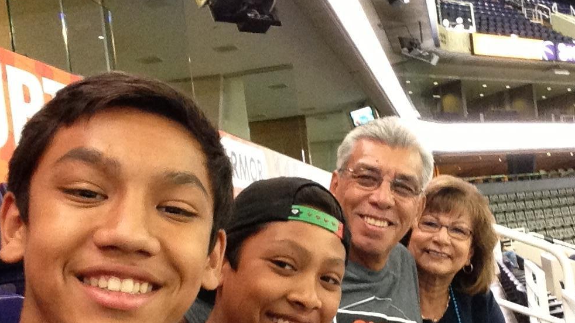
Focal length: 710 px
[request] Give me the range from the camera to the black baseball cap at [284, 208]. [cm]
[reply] It's 101.5 cm away.
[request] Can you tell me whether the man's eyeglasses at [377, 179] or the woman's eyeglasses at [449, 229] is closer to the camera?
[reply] The man's eyeglasses sits closer.
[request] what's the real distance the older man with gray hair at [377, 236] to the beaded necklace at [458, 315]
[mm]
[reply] 387 mm or so.
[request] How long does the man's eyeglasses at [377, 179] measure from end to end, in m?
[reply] Around 0.162 m, longest side.
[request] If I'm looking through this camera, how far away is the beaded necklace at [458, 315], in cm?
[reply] 159.5 cm from the camera.
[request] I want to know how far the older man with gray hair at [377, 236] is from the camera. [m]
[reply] I'd estimate 1.300 m.
